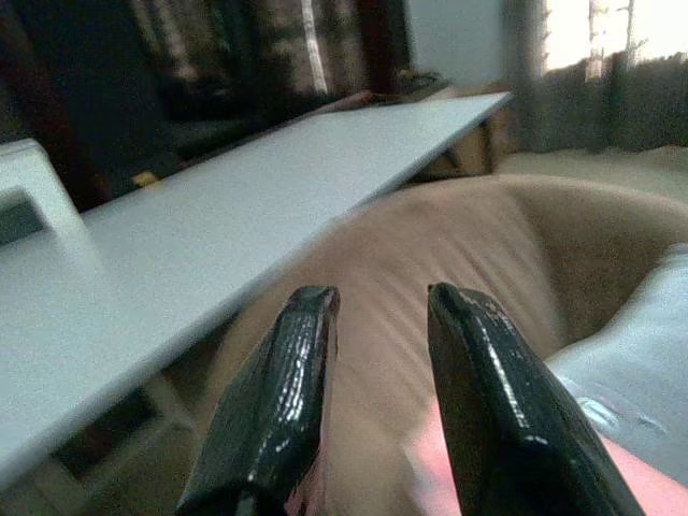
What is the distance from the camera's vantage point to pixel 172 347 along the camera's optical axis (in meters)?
0.46

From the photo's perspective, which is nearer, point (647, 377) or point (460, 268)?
point (647, 377)

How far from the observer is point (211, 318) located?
491 millimetres

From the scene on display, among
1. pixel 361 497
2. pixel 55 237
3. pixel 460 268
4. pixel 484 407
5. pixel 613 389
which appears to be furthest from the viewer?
pixel 55 237

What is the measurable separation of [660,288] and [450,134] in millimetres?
526

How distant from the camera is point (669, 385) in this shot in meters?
0.45

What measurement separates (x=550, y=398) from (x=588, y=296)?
663mm

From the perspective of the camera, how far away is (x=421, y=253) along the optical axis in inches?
22.44

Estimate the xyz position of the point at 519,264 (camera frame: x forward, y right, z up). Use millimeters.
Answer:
(633, 246, -9)

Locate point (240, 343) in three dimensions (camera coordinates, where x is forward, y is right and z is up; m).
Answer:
(0.428, -0.105, -0.083)

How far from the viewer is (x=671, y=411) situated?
434 millimetres

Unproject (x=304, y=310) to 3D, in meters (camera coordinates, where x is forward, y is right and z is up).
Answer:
(0.082, -0.008, -0.010)

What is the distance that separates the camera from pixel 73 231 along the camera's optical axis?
0.89 meters

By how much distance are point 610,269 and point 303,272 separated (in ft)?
1.47

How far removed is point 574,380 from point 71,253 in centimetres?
83.4

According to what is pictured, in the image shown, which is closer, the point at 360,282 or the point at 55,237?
the point at 360,282

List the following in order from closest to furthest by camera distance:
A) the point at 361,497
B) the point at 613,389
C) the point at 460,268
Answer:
the point at 361,497
the point at 613,389
the point at 460,268

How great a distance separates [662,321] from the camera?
0.51 meters

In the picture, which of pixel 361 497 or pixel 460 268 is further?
pixel 460 268

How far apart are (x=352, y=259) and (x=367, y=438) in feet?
0.69

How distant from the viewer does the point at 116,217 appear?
910mm

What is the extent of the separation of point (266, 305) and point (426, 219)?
0.26m

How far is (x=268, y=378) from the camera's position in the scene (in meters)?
0.07
